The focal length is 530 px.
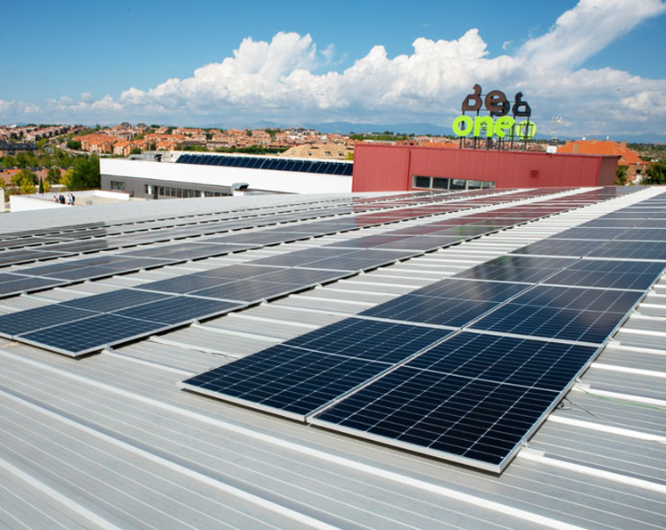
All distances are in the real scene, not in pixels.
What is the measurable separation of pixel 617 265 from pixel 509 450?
10.1 metres

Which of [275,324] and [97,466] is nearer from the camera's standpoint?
[97,466]

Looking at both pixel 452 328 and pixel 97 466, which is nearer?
pixel 97 466

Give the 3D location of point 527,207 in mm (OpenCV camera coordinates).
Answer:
(10480, -3123, 28822)

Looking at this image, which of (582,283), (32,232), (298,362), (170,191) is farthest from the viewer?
(170,191)

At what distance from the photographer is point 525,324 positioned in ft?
29.2

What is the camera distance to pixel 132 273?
14475 millimetres

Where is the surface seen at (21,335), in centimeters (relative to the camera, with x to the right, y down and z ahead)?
(-551, 125, 930)

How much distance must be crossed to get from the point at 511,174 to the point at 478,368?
139ft

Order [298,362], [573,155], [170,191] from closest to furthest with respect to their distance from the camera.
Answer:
[298,362]
[573,155]
[170,191]

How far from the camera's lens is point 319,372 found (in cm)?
721

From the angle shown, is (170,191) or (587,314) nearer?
(587,314)

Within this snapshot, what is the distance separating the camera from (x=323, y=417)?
20.0ft

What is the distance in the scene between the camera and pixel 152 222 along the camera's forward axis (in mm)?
26027

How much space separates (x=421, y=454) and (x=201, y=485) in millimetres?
2298

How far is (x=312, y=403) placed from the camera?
6402 mm

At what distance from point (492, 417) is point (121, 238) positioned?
1834cm

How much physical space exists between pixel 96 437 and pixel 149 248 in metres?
12.9

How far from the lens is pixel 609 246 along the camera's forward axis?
16320 millimetres

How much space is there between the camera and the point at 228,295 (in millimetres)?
11484

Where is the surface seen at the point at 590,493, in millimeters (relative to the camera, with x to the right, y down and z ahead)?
(2446, 2168, 5048)

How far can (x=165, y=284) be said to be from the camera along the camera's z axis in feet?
41.8

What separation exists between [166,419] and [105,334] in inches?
127
